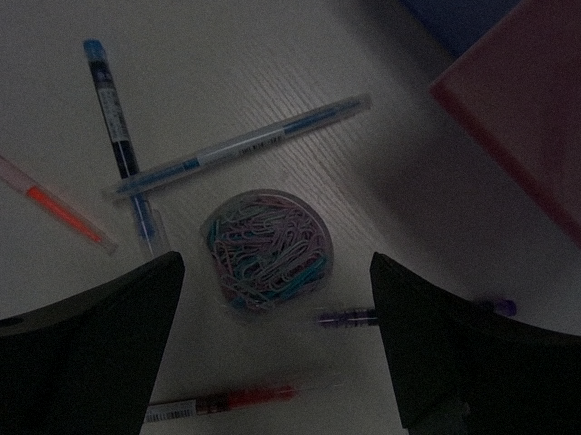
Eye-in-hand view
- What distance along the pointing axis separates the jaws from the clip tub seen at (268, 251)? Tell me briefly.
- Around 0.6 cm to go.
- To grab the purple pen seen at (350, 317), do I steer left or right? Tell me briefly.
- Right, no doubt.
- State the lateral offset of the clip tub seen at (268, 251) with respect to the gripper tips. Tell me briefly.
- Something like 0.3 cm to the left.
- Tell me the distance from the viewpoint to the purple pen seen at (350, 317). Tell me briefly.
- Close to 20.0 cm.
